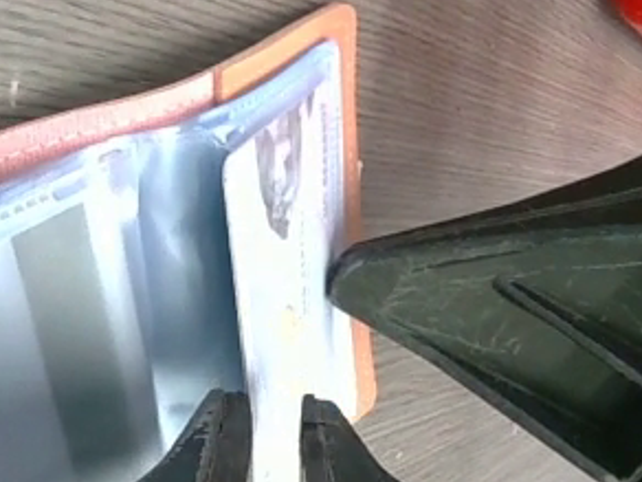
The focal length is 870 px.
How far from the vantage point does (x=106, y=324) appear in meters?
0.131

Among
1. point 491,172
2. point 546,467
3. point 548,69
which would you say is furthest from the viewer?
point 546,467

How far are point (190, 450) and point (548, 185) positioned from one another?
249 millimetres

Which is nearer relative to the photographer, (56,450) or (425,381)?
(56,450)

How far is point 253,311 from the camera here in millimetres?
157

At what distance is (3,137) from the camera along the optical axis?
4.66 inches

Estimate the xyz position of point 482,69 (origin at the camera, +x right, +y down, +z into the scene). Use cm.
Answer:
(4.8, -5.0, 26.3)

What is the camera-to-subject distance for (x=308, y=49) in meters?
0.174

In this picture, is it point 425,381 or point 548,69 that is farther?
point 548,69

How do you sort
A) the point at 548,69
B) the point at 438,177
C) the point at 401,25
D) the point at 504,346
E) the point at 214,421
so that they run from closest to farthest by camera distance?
the point at 214,421, the point at 504,346, the point at 401,25, the point at 438,177, the point at 548,69

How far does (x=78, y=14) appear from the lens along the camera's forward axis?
132 millimetres

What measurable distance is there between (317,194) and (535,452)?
25.2 centimetres

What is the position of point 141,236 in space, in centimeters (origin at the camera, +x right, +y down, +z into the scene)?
(-2.9, -0.1, 13.7)

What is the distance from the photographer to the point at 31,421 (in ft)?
0.401

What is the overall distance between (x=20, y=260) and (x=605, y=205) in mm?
120

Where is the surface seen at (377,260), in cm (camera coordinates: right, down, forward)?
(1.2, 0.4, 18.4)

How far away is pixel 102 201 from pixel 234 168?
0.024 m

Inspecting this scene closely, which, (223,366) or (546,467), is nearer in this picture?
(223,366)

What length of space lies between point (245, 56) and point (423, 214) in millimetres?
101

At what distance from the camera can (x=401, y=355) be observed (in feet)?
0.815

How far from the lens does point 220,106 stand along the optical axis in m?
0.148

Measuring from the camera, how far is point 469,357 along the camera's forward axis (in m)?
0.193

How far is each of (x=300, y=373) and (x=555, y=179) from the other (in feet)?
0.631
